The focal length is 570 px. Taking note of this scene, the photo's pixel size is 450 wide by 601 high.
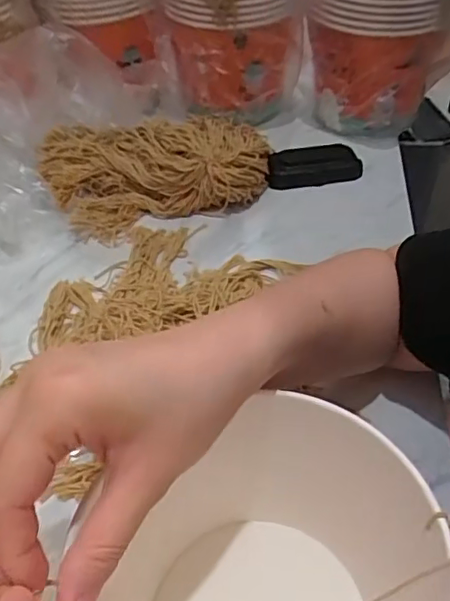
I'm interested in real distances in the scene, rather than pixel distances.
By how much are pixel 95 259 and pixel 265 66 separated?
0.309 metres

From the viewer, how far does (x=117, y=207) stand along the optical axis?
1.992 feet

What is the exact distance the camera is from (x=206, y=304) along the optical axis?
0.474 meters

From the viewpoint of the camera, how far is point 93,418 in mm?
211

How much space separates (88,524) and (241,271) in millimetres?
337

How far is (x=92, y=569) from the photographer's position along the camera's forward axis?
0.214m

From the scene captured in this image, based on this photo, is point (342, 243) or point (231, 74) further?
point (231, 74)

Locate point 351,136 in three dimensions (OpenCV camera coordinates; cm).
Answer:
(15.4, -20.0, 68.9)

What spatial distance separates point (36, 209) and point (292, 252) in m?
0.272

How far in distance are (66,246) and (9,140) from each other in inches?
5.27

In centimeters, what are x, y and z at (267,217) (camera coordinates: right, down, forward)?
(4.6, -8.9, 60.7)

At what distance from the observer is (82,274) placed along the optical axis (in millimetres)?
560

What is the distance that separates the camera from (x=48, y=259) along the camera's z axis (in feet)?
1.892

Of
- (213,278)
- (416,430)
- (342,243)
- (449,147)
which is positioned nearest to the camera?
(416,430)

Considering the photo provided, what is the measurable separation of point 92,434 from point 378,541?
0.238 metres

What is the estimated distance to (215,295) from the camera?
493mm

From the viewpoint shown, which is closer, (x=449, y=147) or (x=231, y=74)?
(x=231, y=74)

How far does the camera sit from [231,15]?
2.035 feet

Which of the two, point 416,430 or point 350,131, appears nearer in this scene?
point 416,430

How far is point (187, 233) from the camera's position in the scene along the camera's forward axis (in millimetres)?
597

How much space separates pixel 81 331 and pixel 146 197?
0.201 m

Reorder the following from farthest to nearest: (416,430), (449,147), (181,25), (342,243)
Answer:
(449,147), (181,25), (342,243), (416,430)

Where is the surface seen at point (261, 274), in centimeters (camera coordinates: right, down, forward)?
(3.5, -2.5, 53.7)
